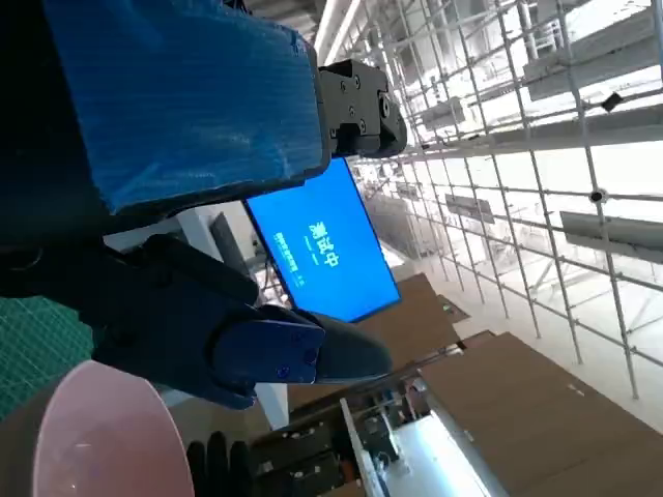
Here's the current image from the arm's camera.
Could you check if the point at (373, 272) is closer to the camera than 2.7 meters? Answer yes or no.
yes
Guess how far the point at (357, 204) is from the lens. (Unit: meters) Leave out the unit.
1.30
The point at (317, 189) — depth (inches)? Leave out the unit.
50
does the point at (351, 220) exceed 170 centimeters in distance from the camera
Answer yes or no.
no
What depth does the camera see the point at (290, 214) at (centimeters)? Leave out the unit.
126
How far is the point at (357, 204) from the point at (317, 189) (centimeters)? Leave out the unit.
14
